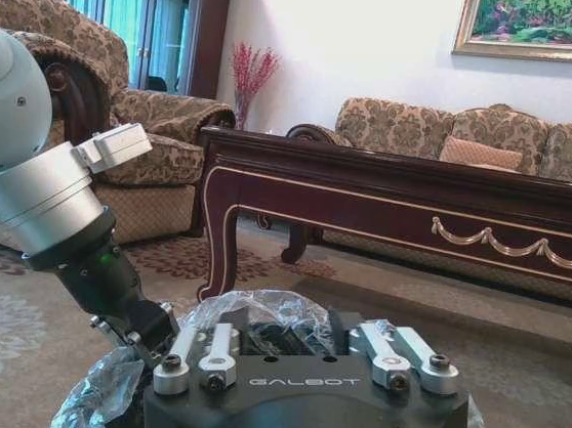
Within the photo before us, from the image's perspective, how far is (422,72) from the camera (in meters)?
2.922

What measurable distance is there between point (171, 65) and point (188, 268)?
2.324 metres

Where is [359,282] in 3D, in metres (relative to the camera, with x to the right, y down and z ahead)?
(0.310, 0.291, 1.712)

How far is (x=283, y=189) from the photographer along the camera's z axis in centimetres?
105.3

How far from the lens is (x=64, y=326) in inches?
35.28

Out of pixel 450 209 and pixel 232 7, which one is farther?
pixel 232 7

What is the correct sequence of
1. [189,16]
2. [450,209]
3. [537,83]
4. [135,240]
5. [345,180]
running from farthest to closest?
[189,16] → [537,83] → [135,240] → [345,180] → [450,209]

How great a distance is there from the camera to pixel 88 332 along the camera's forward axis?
34.99 inches

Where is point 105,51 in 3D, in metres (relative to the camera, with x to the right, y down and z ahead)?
(-0.892, -0.801, 1.964)

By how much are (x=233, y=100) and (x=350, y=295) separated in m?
2.388

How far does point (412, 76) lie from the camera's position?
9.671 ft

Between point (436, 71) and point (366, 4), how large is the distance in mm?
719

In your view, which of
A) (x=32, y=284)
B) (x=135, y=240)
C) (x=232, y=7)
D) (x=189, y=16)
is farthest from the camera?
(x=232, y=7)

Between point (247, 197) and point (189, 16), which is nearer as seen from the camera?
point (247, 197)

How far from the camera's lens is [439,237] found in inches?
37.06

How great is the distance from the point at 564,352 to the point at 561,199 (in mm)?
748

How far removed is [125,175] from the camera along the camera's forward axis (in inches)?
53.40

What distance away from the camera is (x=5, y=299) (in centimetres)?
96.7

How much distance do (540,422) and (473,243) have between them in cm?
40.9

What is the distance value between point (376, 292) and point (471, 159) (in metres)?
1.306

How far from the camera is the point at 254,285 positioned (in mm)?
1421

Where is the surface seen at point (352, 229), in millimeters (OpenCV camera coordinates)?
(164, 40, 1007)
